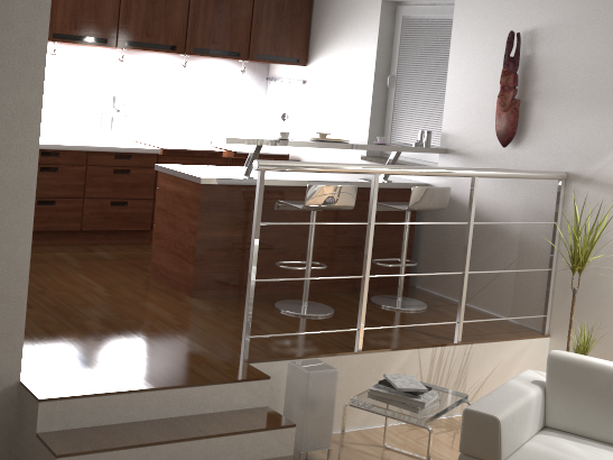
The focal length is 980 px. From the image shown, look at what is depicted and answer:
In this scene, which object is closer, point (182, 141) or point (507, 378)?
point (507, 378)

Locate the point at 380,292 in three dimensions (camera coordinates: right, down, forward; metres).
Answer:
(0.53, 0.44, 7.23)

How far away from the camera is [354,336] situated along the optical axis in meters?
5.94

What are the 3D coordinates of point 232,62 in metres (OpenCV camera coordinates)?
(-0.68, -1.54, 8.92)

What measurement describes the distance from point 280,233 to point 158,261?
875 mm

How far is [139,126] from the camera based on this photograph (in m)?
8.51

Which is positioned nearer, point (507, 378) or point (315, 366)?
point (315, 366)

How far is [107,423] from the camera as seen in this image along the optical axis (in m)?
4.51

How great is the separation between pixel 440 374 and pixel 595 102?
192 cm

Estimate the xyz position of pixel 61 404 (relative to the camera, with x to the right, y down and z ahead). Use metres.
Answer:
(-1.08, 0.76, 4.36)

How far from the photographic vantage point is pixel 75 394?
4405 mm

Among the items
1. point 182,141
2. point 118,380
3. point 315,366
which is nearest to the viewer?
point 118,380

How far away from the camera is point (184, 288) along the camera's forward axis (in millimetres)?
6509

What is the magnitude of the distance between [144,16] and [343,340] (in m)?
3.33

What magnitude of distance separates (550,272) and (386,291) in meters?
1.30

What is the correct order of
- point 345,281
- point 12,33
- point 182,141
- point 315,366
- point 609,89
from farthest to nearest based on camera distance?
point 182,141, point 345,281, point 609,89, point 315,366, point 12,33

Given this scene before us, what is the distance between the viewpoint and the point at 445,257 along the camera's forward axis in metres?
7.28

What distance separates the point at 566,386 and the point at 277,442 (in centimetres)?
140

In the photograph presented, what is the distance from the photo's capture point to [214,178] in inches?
250

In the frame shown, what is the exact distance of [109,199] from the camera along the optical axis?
7.79m

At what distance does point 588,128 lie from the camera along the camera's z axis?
6.22 metres

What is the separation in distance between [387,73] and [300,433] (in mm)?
3741
